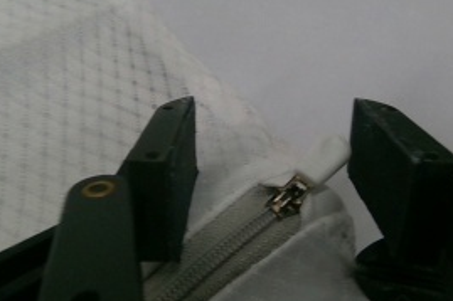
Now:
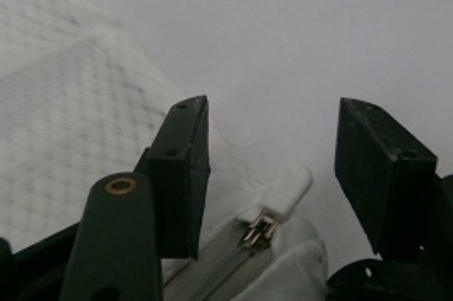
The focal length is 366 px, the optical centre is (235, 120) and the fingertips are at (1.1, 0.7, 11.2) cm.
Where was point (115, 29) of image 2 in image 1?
out of view
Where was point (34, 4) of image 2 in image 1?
out of view
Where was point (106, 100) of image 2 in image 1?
[124, 68]
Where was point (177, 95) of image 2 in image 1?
[197, 66]
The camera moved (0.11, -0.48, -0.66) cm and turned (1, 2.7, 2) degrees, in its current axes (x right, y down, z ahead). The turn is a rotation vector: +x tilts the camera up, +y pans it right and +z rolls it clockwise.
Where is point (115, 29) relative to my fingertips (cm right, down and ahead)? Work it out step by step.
Same point in image 1: out of view, so can't triangulate
Depth: about 16.5 cm
Right of the camera = (x - centre x) * depth / focal length = (115 - 235) * 16.5 / 366 = -5.4 cm
Down from the camera = (y - centre y) * depth / focal length = (29 - 120) * 16.5 / 366 = -4.1 cm
Offset = (right, down, depth) - fingertips = (-5.4, -4.1, 16.5) - (1.1, 0.7, 11.2) = (-6.5, -4.8, 5.3) cm
Would the fingertips close on that exact spot? no
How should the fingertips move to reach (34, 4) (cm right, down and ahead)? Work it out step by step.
Same point in image 1: out of view, so can't triangulate
Depth: about 16.0 cm
Right of the camera = (x - centre x) * depth / focal length = (34 - 235) * 16.0 / 366 = -8.8 cm
Down from the camera = (y - centre y) * depth / focal length = (4 - 120) * 16.0 / 366 = -5.1 cm
Offset = (right, down, depth) - fingertips = (-8.8, -5.1, 16.0) - (1.1, 0.7, 11.2) = (-9.9, -5.8, 4.8) cm
Would the fingertips close on that exact spot? no
